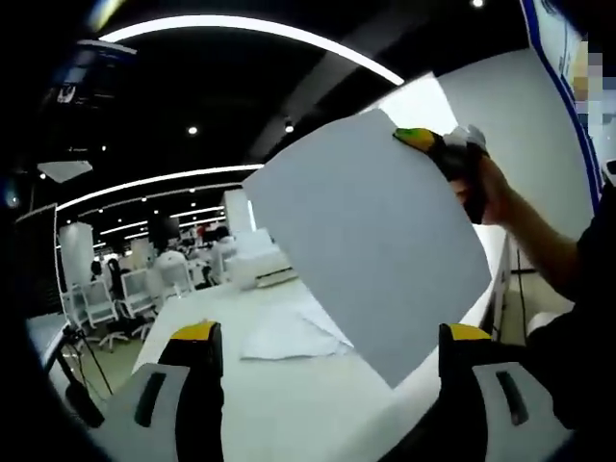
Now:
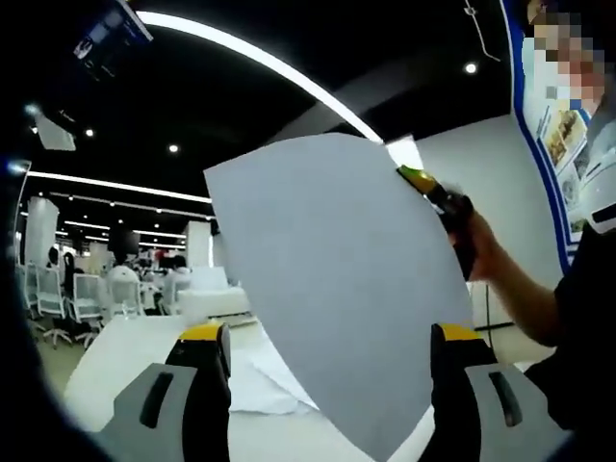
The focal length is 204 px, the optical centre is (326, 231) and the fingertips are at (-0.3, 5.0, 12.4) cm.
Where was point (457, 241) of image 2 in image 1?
[466, 187]
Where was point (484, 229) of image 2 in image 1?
[494, 172]
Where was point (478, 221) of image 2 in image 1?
[488, 164]
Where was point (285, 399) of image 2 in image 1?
[327, 342]
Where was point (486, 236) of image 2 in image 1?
[496, 179]
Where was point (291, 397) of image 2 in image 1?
[332, 339]
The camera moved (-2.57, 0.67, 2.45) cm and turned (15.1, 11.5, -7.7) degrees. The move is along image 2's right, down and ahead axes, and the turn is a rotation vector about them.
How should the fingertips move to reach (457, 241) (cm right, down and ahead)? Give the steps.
Same point in image 1: (466, 187)
Lens distortion: too large to triangulate
Estimated depth ≈ 23.8 cm
Right of the camera ≈ 18.1 cm
Down from the camera ≈ 1.3 cm
From the fingertips = (right, down, depth) - fingertips = (18.1, 1.3, 23.8) - (-0.3, 5.0, 12.4) = (18.4, -3.7, 11.4) cm
Would closing now pinch that exact spot? no
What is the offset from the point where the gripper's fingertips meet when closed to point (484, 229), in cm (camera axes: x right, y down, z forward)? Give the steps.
Same point in image 1: (494, 172)
Lens distortion: too large to triangulate
Estimated depth ≈ 21.0 cm
Right of the camera ≈ 21.1 cm
Down from the camera ≈ -0.2 cm
From the fingertips = (right, down, depth) - fingertips = (21.1, -0.2, 21.0) - (-0.3, 5.0, 12.4) = (21.4, -5.2, 8.6) cm
Would closing now pinch that exact spot? no
